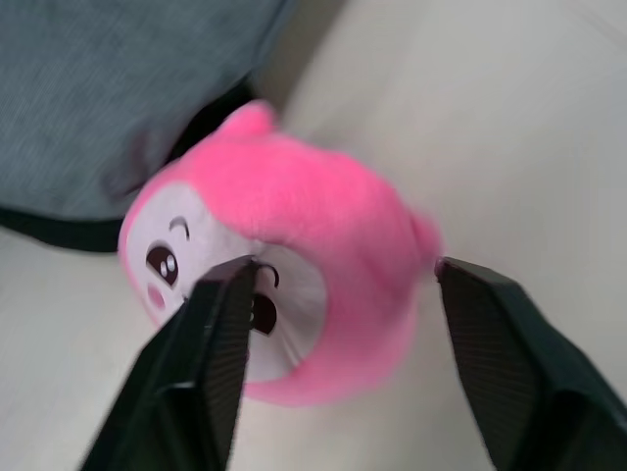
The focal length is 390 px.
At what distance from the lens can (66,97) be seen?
0.11m

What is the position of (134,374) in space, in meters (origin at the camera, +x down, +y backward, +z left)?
(0.023, -0.065, 0.030)

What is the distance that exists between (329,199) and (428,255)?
0.04 meters

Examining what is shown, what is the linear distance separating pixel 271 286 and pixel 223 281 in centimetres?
2.1

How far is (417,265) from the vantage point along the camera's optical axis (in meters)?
0.10

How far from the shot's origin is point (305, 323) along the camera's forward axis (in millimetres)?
102

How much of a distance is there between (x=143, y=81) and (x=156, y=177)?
0.099 feet

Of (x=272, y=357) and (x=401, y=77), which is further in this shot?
(x=401, y=77)

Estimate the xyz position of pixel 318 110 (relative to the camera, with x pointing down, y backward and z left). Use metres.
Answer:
(-0.051, -0.156, -0.003)

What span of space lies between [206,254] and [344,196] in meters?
0.04

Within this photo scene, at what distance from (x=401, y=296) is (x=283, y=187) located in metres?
0.04

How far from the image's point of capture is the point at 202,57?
12.6cm

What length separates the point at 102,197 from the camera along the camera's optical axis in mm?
124

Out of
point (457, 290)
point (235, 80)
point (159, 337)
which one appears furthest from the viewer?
point (235, 80)

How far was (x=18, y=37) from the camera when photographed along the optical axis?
11.3 centimetres

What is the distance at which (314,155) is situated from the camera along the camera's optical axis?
0.339 feet

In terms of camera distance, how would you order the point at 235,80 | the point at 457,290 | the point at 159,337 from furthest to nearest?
the point at 235,80
the point at 457,290
the point at 159,337

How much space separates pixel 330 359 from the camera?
10.4 centimetres

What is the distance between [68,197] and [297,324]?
8.4 centimetres

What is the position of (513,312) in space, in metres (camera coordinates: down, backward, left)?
(0.014, -0.071, -0.038)

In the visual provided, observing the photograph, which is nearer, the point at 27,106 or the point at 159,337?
the point at 159,337

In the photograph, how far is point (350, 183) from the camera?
99 mm

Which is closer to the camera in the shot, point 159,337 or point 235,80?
point 159,337
